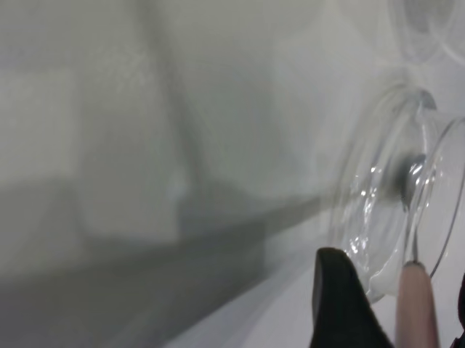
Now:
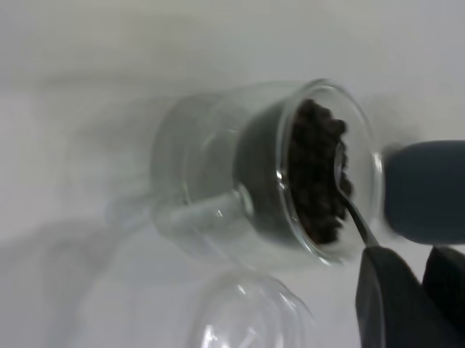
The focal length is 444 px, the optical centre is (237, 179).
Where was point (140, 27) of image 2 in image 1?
out of view
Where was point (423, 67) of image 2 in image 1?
out of view
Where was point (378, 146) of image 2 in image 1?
out of view
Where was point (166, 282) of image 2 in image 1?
[351, 41]
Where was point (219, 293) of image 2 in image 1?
[381, 101]
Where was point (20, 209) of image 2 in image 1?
out of view
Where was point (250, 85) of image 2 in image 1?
out of view
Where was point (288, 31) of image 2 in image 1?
out of view
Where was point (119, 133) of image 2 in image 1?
out of view
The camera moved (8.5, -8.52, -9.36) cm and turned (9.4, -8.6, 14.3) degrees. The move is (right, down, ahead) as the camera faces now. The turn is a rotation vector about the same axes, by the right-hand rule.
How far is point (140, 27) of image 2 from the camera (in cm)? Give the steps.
Match in image 1: out of view, so can't triangulate
Estimated depth ≈ 23.5 cm
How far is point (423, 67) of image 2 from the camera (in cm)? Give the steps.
Match in image 1: out of view, so can't triangulate
Estimated depth ≈ 48.6 cm
